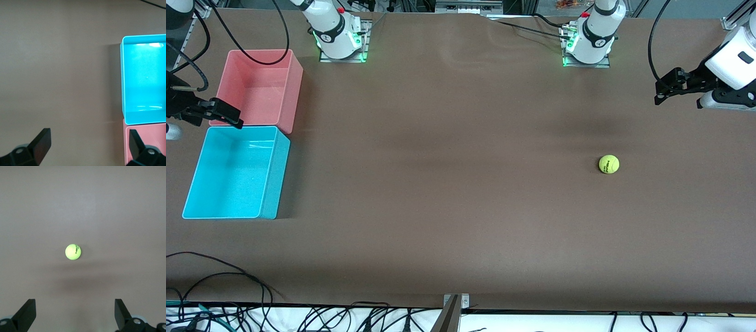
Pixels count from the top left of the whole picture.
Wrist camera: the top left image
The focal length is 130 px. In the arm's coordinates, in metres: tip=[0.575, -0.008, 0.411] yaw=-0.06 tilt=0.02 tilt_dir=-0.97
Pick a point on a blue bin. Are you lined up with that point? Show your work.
Blue bin: pixel (123, 83)
Spot straight below the gripper: (95, 85)
Gap right in the picture ≈ 0.100 m
Gap up in the picture ≈ 0.019 m
Picture right, in the arm's axes = (cos(yaw), sin(yaw)) = (cos(-0.06), sin(-0.06)) = (0.998, -0.060)
Picture up, in the arm's axes = (-sin(yaw), cos(yaw)) = (0.060, 0.998)
Move = gap right × picture right + gap up × picture up = 0.100 × (0.998, -0.060) + 0.019 × (0.060, 0.998) = (0.101, 0.013) m
New position = tip + move = (0.575, -0.008) + (0.101, 0.013) = (0.676, 0.005) m
Distance to move = √(0.101² + 0.013²) = 0.102 m
Lined up (within 0.02 m)? 0.102 ≥ 0.02, so no
